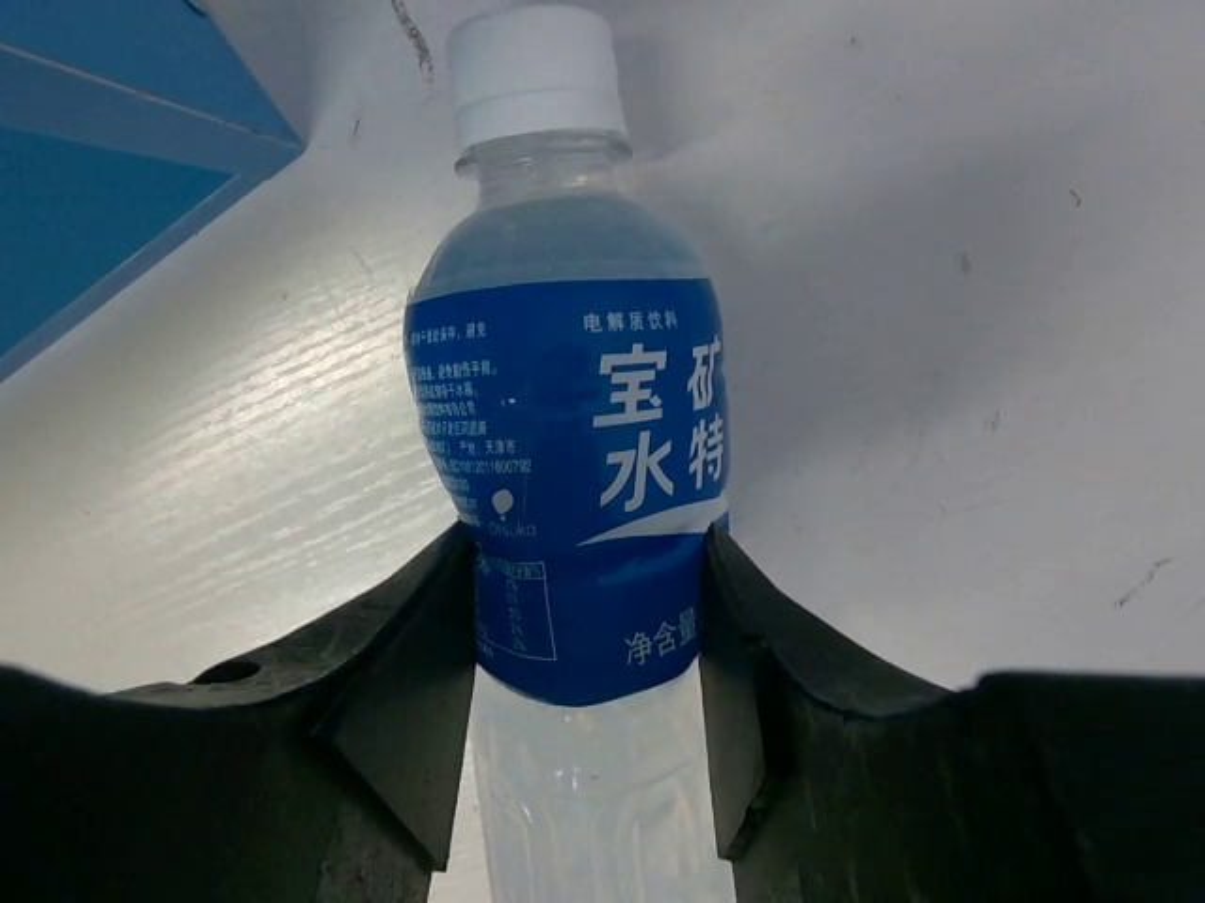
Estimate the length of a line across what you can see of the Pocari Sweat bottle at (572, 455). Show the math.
Physical size ≈ 5.2 cm
Edges: (434, 462), (727, 449)
Apparent size = √((727 − 434)² + (462 − 449)²) = 293 px
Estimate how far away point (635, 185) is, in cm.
16.5
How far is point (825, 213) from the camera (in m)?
0.169
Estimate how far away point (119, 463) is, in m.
0.179
